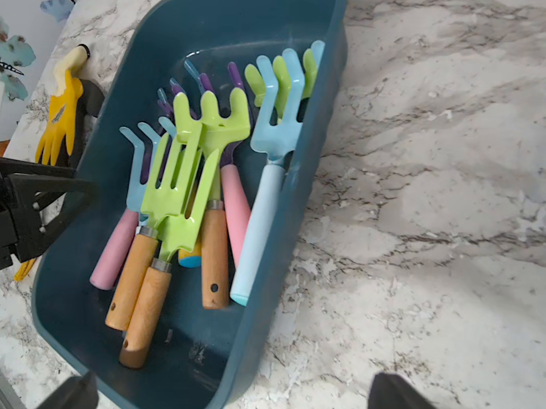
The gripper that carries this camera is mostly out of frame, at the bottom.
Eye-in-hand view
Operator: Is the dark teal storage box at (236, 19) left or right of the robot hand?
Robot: Right
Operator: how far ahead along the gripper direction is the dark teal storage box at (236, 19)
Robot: About 0.334 metres
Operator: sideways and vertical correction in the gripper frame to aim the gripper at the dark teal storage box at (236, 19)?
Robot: Right 0.010 metres, then up 0.090 metres
